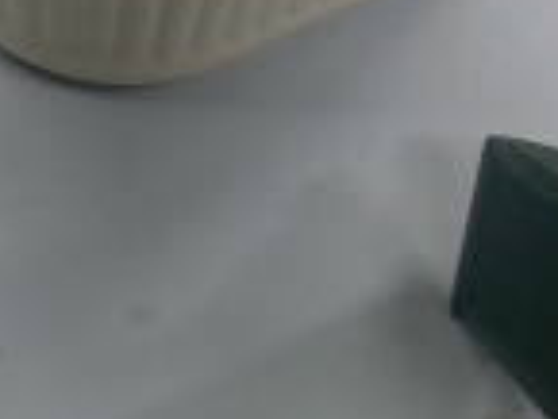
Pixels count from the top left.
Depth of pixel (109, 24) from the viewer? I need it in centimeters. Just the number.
10.4

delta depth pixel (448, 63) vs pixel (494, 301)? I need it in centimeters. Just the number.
3.0

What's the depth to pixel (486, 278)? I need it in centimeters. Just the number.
10.0

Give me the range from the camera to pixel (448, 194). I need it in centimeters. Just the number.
12.3

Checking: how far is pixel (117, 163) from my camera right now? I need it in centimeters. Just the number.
11.1

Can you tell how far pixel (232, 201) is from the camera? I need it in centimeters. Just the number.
11.4

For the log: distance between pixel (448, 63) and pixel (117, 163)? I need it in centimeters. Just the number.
5.1

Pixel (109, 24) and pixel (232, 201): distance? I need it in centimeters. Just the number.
2.9

